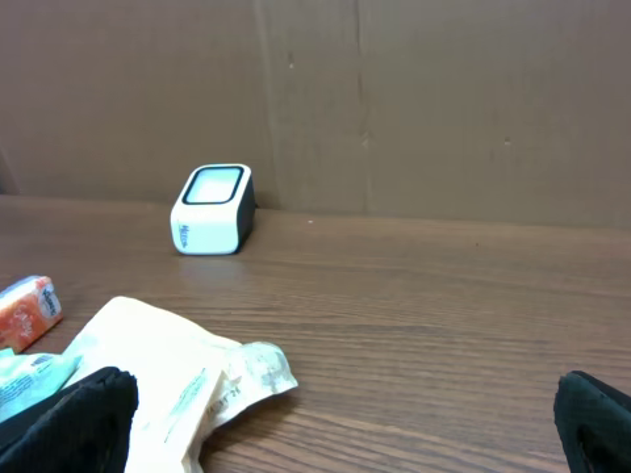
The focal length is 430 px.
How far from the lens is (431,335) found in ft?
1.262

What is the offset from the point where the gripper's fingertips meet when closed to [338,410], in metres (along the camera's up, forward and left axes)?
(-0.097, 0.227, -0.010)

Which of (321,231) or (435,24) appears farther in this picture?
(321,231)

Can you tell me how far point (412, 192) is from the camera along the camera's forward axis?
0.618 meters

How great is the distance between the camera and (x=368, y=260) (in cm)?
52.6

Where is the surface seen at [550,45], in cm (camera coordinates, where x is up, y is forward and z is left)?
(22.6, 47.6, -27.7)

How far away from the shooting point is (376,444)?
290mm

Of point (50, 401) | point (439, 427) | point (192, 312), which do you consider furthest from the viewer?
point (192, 312)

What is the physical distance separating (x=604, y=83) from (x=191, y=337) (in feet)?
1.728

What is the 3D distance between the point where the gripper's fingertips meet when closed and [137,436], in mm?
245

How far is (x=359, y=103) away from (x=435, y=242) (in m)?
0.220

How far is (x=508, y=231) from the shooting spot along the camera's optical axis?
555mm

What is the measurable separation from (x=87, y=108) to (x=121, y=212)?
0.652ft

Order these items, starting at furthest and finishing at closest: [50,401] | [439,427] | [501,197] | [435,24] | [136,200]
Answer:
[136,200], [501,197], [435,24], [439,427], [50,401]

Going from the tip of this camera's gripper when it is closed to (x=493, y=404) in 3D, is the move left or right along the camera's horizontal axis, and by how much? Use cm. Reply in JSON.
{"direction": "right", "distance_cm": 12.5}

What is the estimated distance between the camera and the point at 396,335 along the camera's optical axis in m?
0.391

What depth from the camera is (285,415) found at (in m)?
0.323

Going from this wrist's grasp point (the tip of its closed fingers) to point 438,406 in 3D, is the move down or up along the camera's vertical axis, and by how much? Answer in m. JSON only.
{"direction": "down", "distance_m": 0.093}

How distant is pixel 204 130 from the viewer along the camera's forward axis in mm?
708

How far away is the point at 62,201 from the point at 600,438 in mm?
941

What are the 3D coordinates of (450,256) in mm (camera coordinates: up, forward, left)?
(-25, 512, -166)

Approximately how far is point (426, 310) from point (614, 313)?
0.588 ft

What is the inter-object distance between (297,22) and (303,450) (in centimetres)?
51.7

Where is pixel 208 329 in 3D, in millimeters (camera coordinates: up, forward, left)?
(-92, 433, 105)

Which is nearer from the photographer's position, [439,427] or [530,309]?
[439,427]

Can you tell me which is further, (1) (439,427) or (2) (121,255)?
(2) (121,255)

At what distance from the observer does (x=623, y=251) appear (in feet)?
1.571
